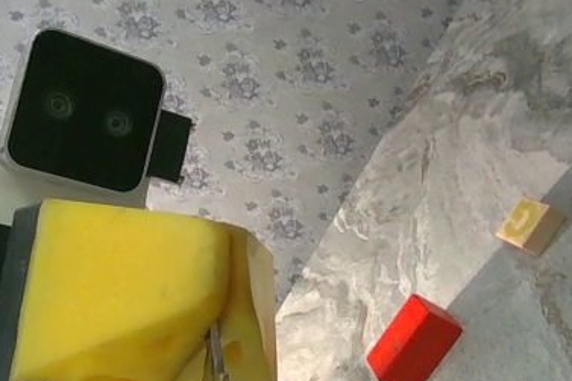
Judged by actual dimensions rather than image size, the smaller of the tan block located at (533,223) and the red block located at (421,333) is the tan block.
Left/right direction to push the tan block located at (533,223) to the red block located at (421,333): left.
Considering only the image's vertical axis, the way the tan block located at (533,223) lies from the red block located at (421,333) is up.
